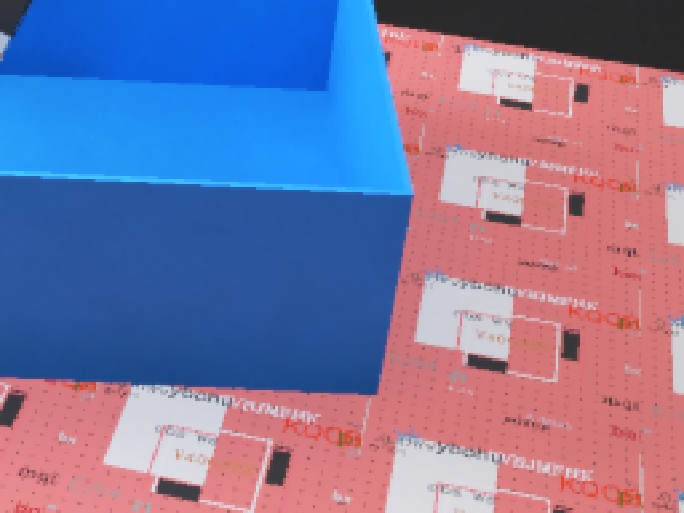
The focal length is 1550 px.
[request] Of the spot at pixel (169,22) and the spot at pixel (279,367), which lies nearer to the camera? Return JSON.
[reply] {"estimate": "spot at pixel (279,367)"}
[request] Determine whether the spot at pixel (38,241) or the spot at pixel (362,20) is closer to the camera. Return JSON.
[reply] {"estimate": "spot at pixel (38,241)"}
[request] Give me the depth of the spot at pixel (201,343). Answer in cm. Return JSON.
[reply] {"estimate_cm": 104.8}
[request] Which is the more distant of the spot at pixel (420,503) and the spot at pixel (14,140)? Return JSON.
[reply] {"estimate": "spot at pixel (14,140)"}
